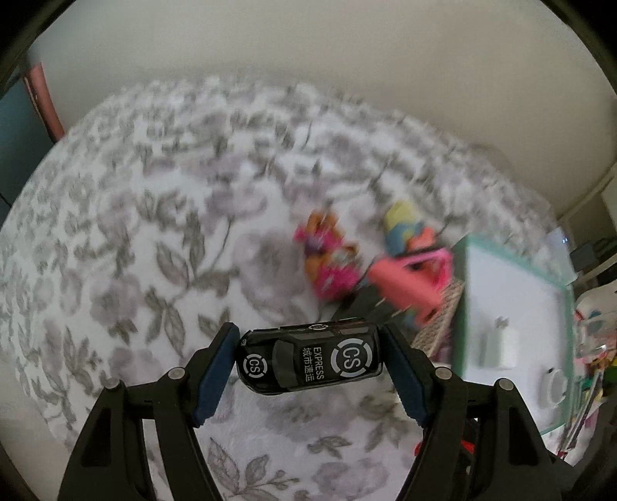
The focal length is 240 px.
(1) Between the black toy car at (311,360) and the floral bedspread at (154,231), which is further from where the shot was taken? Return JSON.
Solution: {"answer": "floral bedspread"}
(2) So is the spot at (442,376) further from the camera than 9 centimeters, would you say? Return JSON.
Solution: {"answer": false}
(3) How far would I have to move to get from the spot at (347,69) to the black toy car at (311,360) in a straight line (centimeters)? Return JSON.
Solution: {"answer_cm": 50.0}
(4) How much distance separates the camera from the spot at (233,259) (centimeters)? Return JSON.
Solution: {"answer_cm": 21.3}
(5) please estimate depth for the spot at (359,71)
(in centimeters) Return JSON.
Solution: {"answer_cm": 34.2}
